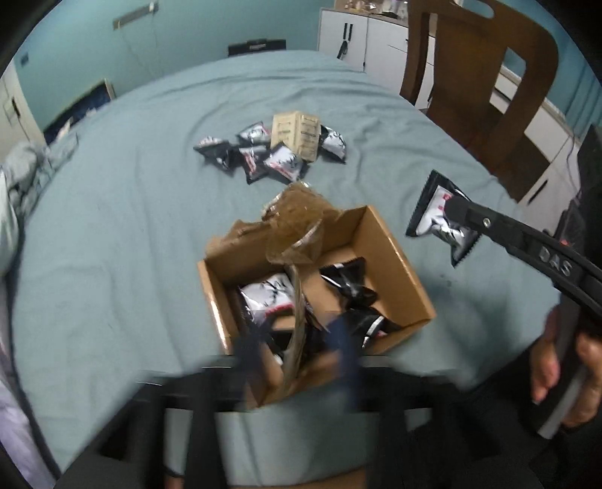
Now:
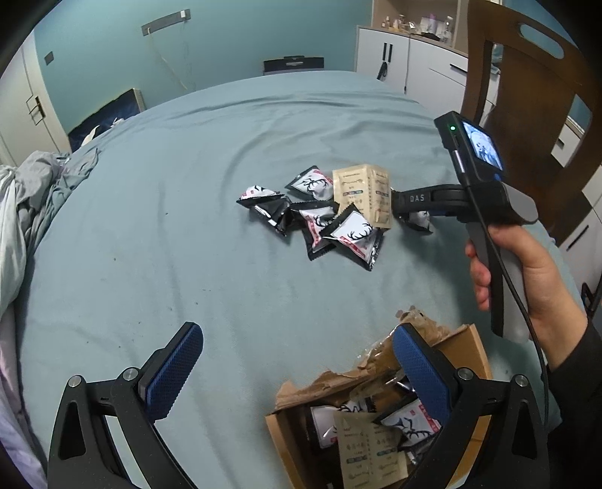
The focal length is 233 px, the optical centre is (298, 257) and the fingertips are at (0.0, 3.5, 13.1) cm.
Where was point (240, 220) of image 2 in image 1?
[198, 165]
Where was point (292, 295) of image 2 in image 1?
[234, 210]
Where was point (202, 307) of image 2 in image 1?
[167, 226]
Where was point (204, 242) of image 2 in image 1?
[170, 183]
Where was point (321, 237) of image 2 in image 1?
[256, 166]
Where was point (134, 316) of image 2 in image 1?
[115, 243]
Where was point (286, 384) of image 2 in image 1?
[213, 239]
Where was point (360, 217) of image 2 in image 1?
[287, 149]
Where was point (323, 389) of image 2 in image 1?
[238, 237]
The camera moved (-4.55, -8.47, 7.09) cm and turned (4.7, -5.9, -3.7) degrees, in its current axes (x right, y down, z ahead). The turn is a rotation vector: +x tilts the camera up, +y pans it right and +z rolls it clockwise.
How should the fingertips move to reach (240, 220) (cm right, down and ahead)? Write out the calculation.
Same point in image 1: (198, 165)
Lens distortion: too large to triangulate
Estimated depth ~ 29.3 cm
Right of the camera ~ -7.6 cm
Down from the camera ~ -4.8 cm
Offset = (right, down, depth) - fingertips = (-7.6, -4.8, 29.3) - (0.0, 3.5, 13.1) = (-7.6, -8.3, 16.2) cm
Would closing now pinch that exact spot? no
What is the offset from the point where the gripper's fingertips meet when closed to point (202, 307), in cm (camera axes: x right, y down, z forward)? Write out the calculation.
Same point in image 1: (167, 226)
Lens distortion: too large to triangulate
Estimated depth ~ 23.1 cm
Right of the camera ~ -10.3 cm
Down from the camera ~ 5.4 cm
Offset = (right, down, depth) - fingertips = (-10.3, 5.4, 23.1) - (0.0, 3.5, 13.1) = (-10.3, 1.9, 10.0) cm
Would closing now pinch that exact spot? no
